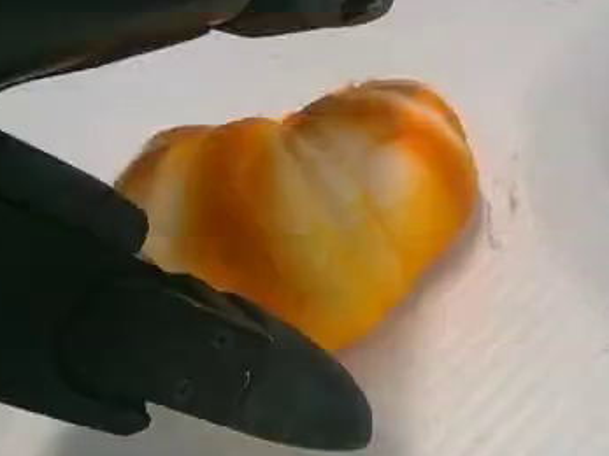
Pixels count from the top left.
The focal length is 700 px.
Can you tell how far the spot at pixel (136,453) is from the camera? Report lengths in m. It's roughly 0.182 m from the lens.
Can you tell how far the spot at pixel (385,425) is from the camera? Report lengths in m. It's roughly 0.168 m from the lens.
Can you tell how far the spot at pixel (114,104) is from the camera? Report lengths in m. It's roughly 0.338 m from the lens.
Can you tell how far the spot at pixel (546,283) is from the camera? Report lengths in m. It's roughly 0.184 m from the lens.
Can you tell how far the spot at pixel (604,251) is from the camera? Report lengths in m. It's roughly 0.187 m from the lens.
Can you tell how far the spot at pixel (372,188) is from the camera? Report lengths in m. It's roughly 0.169 m from the lens.
